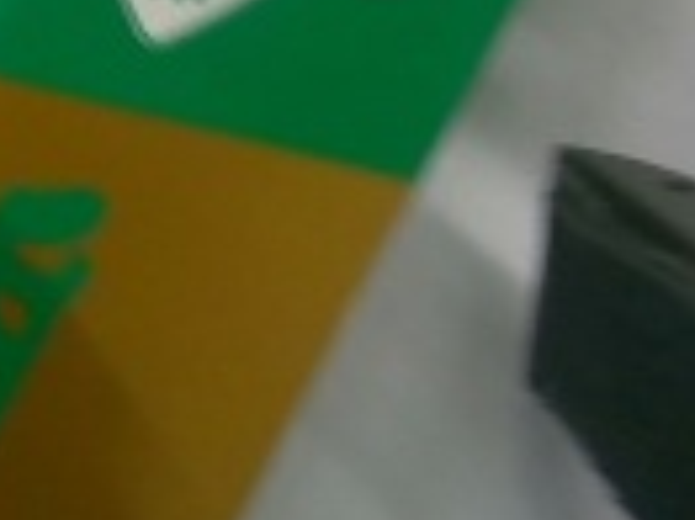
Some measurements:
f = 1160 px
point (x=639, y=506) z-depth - 8.8 centimetres
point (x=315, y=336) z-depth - 9.2 centimetres
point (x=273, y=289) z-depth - 9.6 centimetres
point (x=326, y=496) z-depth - 11.3 centimetres
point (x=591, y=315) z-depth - 9.0 centimetres
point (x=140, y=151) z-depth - 10.7 centimetres
